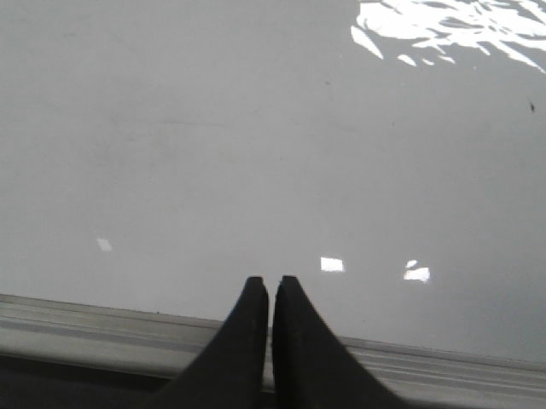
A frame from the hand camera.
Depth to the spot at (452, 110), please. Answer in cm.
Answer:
16.2 cm.
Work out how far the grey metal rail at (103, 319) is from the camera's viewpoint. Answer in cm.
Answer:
16.1 cm.
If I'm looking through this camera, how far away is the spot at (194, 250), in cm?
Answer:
16.5 cm.
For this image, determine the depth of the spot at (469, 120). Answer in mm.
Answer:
161 mm.
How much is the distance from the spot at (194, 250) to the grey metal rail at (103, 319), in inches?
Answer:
1.7 in.
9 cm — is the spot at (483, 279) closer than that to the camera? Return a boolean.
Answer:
False
